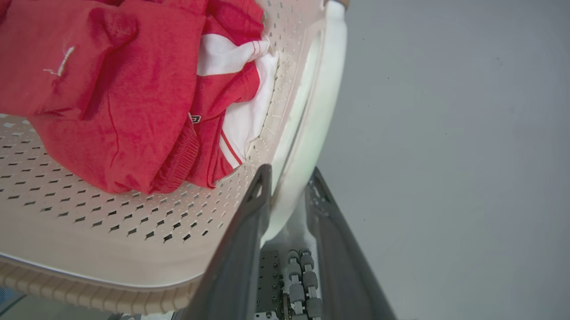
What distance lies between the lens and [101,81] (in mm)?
174

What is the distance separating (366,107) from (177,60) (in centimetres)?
31.3

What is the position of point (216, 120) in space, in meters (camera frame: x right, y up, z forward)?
(-0.064, 0.038, 0.213)

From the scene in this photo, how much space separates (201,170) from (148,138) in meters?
0.052

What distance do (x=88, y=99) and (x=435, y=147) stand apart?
0.490 m

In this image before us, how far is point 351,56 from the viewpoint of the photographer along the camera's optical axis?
0.383 meters

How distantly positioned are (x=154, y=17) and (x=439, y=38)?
44.3 centimetres

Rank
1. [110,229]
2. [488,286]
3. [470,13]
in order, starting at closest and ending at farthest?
[110,229] → [470,13] → [488,286]

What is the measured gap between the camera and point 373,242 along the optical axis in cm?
46.1

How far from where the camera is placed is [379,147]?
39.5cm

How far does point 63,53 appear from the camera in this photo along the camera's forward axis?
0.514 feet

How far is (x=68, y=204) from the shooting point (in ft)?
0.531

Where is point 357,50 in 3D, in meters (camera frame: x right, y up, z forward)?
(0.131, 0.192, 0.382)

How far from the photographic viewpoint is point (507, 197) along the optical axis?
40.6cm

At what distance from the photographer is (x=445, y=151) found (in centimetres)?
39.7

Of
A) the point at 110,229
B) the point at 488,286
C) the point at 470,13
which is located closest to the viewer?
the point at 110,229

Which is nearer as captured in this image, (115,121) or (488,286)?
(115,121)

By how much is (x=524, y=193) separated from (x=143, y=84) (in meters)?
0.651

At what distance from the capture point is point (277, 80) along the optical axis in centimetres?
21.4

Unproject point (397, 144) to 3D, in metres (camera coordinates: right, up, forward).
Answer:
(0.207, 0.028, 0.395)

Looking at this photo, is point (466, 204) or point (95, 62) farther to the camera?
point (466, 204)

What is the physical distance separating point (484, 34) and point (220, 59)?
471 mm
